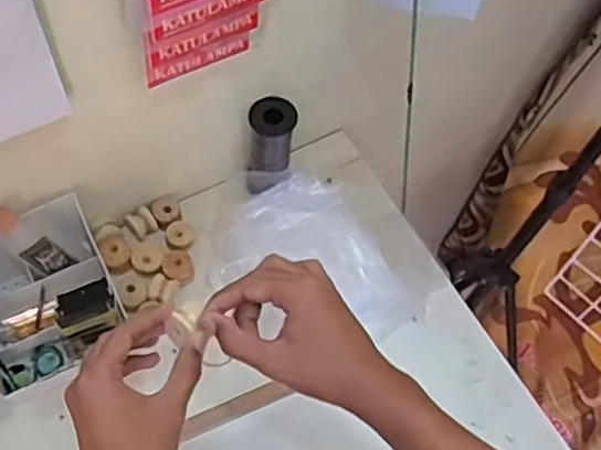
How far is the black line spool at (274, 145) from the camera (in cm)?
73.8
